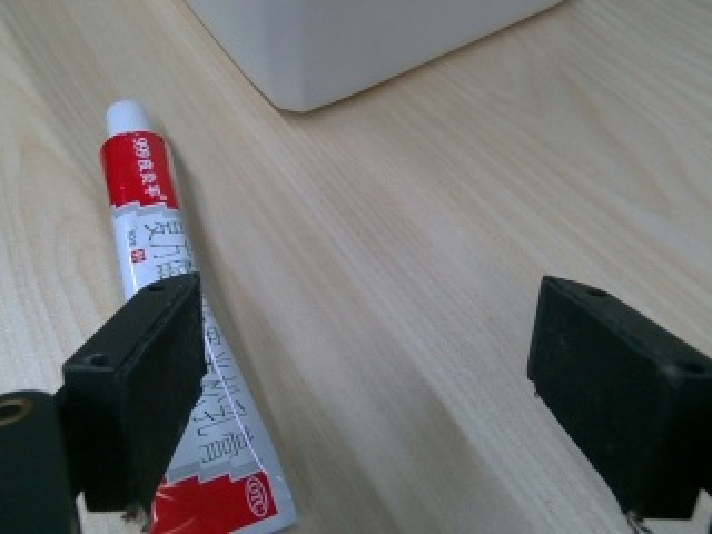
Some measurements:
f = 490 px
Order the tube at (152, 223) and the point at (443, 110) by distance to the camera: which is closest? Tell me briefly.
=> Closer: the tube at (152, 223)
What distance is the point at (147, 292) from the camera at? Report lengths in centimetres. Tell me briefly.
=> It's about 8.1 cm away.
The point at (366, 501) — depth? Report lengths in centimetres. Tell me briefly.
=> About 12.0 cm from the camera.
